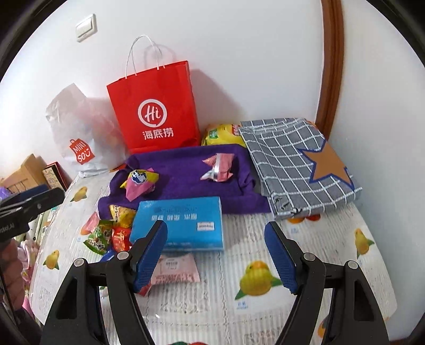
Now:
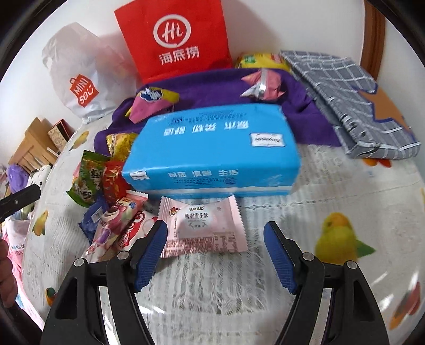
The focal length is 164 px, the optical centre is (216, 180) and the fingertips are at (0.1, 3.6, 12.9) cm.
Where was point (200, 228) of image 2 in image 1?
[173, 269]
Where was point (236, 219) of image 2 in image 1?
[192, 265]
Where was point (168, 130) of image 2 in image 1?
[154, 216]
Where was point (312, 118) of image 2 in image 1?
[246, 199]
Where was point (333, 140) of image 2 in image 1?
[265, 209]
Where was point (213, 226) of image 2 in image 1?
[180, 268]
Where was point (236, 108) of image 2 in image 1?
[192, 201]
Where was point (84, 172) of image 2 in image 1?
[99, 233]
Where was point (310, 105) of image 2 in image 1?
[247, 186]
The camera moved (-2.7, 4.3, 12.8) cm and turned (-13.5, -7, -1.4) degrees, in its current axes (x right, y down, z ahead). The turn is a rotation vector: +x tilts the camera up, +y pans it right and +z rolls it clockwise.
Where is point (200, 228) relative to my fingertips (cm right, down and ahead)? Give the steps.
Same point in image 1: (173, 269)
Lens distortion: too large to triangulate
Depth ≈ 13.4 cm
Right of the camera = (x − centre x) × depth ÷ focal length = (200 − 216) × 13.4 ÷ 164 = -1.3 cm
Down from the camera = (y − centre y) × depth ÷ focal length = (228 − 180) × 13.4 ÷ 164 = 3.9 cm
From the fingertips = (right, down, depth) − fingertips = (-1.3, 3.9, 13.4) − (0.1, 3.6, 12.9) = (-1.4, 0.3, 0.5) cm
Between the fingers? yes
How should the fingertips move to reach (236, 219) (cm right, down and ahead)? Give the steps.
Same point in image 1: (192, 265)
Lens distortion: too large to triangulate
Depth ≈ 14.1 cm
Right of the camera = (x − centre x) × depth ÷ focal length = (236 − 216) × 14.1 ÷ 164 = 1.7 cm
Down from the camera = (y − centre y) × depth ÷ focal length = (219 − 180) × 14.1 ÷ 164 = 3.4 cm
From the fingertips = (right, down, depth) − fingertips = (1.7, 3.4, 14.1) − (0.1, 3.6, 12.9) = (1.6, -0.2, 1.2) cm
Between the fingers? maybe
